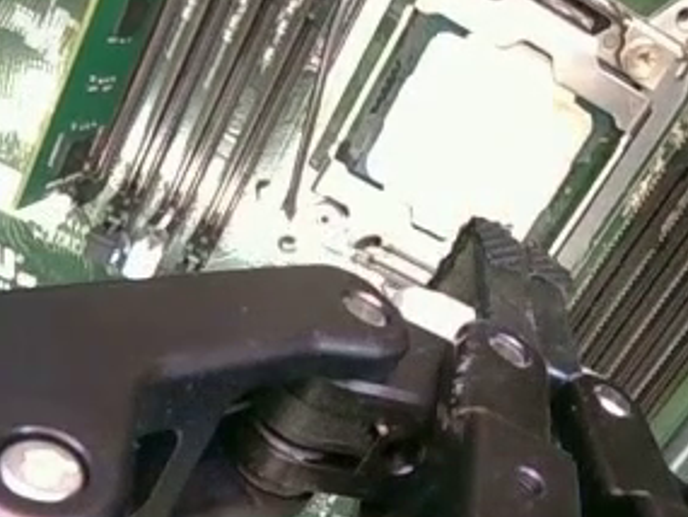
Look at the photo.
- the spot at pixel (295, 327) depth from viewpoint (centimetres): 10.2
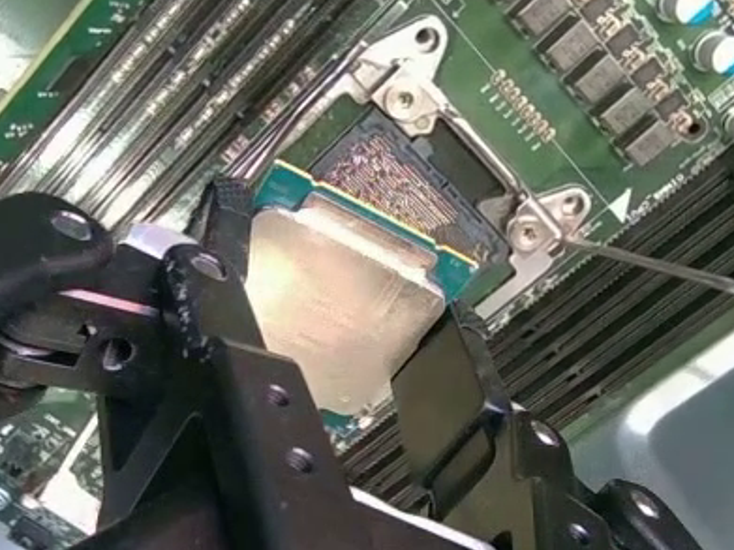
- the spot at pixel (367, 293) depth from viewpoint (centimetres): 14.4
